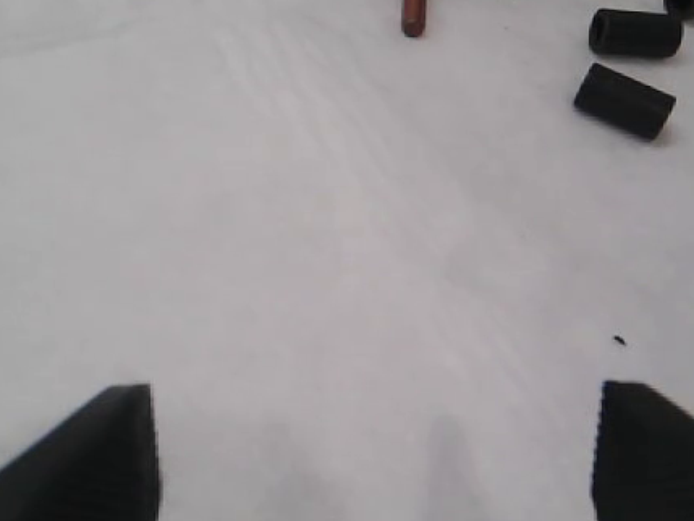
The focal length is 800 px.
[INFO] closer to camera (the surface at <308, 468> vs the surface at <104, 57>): the surface at <308, 468>
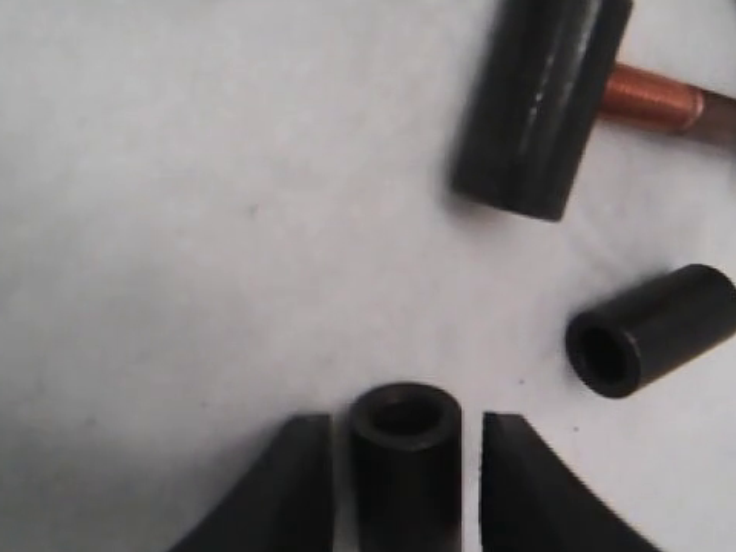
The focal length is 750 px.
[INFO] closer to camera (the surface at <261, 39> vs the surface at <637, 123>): the surface at <261, 39>
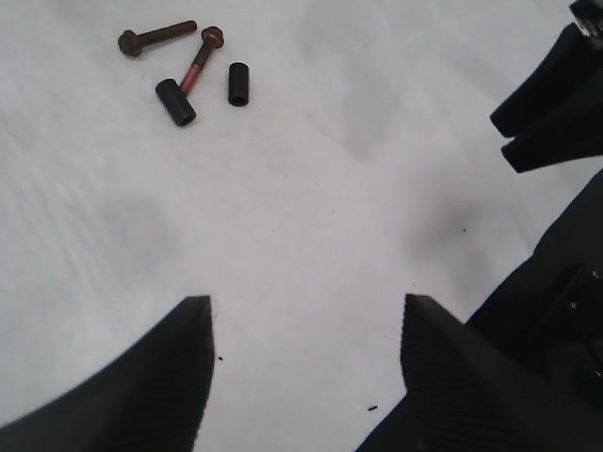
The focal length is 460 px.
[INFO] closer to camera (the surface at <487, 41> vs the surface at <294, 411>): the surface at <294, 411>
